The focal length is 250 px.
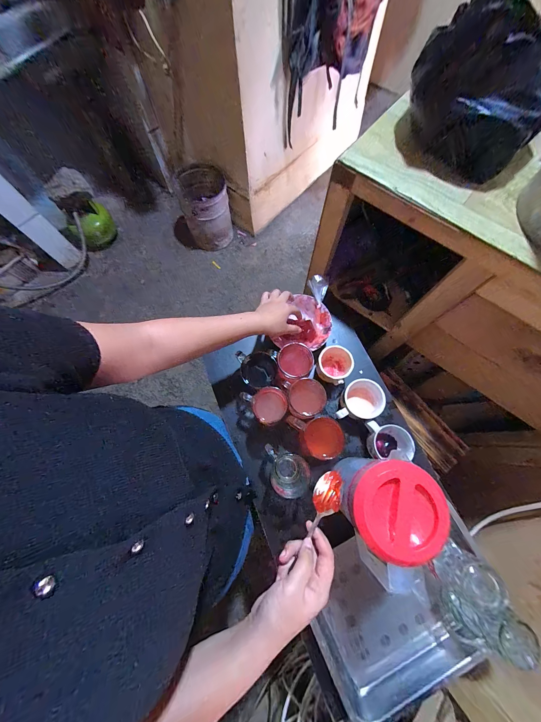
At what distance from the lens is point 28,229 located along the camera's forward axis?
1.427 metres

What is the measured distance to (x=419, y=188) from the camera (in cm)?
43.4

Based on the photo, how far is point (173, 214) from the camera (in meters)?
1.552

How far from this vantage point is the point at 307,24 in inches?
40.84

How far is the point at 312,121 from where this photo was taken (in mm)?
1426

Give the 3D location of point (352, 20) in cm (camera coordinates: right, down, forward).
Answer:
(35.5, -146.8, 109.9)

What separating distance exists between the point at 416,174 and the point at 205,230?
135.3cm

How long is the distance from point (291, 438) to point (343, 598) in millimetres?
317

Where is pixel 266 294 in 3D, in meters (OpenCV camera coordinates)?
(-0.008, -0.148, 0.571)

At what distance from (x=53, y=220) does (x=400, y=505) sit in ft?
6.834

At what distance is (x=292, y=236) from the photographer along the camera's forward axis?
1.589 meters

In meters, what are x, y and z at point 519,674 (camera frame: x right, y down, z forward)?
(0.432, 0.545, 0.443)

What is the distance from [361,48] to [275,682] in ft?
8.901

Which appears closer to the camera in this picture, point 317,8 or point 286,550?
point 286,550

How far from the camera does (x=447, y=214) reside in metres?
0.413

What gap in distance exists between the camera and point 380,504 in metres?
0.356

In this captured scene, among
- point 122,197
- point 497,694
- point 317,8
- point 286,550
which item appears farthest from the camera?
point 122,197

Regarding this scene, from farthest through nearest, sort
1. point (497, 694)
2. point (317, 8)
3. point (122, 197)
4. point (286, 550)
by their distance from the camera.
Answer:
point (122, 197) → point (317, 8) → point (497, 694) → point (286, 550)

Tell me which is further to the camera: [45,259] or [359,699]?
[45,259]

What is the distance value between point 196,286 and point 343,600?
5.284ft

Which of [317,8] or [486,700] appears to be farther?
[317,8]

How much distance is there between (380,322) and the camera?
72.7 cm

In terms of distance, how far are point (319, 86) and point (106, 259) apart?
59.38 inches
